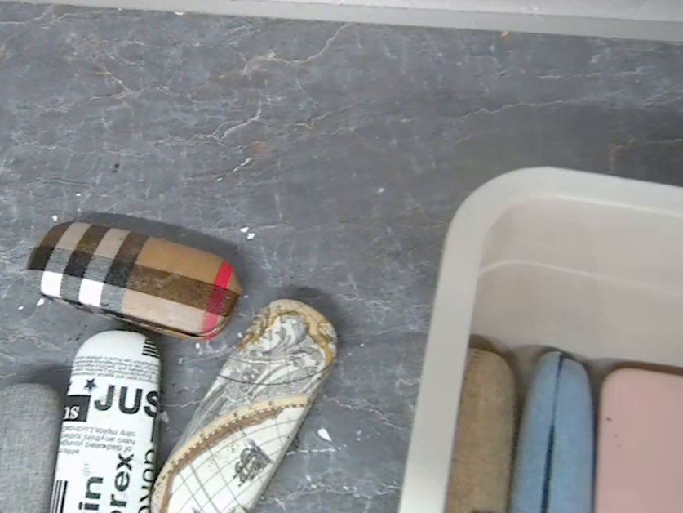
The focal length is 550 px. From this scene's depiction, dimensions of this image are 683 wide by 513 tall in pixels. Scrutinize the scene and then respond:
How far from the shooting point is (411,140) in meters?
0.452

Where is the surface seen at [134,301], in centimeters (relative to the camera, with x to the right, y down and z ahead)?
(-14.3, 2.9, 35.7)

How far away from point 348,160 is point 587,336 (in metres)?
0.203

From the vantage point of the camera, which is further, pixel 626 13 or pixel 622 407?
pixel 626 13

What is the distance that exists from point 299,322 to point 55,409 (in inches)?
6.66

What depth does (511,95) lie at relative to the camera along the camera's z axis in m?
0.468

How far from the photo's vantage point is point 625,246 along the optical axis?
0.844ft

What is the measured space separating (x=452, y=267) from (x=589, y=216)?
0.063 meters

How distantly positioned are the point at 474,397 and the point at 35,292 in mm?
321

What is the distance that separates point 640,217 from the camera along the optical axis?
24.0 cm

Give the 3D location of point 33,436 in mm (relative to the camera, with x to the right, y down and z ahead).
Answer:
(-197, 107, 325)

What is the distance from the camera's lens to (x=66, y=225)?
38.5 centimetres

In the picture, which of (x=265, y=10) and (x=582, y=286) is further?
(x=265, y=10)

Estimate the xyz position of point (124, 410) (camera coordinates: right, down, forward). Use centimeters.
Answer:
(-13.9, 9.1, 33.3)

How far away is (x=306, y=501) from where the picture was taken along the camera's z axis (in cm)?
34.8

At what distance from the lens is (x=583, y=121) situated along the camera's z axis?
0.460m

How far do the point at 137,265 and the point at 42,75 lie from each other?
0.246 meters

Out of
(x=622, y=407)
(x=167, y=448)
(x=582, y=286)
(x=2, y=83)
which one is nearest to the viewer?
(x=582, y=286)

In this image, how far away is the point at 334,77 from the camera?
47.5 cm

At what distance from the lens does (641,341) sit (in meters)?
0.322

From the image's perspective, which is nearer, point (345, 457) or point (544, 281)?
point (544, 281)

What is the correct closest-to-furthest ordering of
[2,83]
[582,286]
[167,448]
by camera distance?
[582,286], [167,448], [2,83]

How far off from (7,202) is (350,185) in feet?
0.951
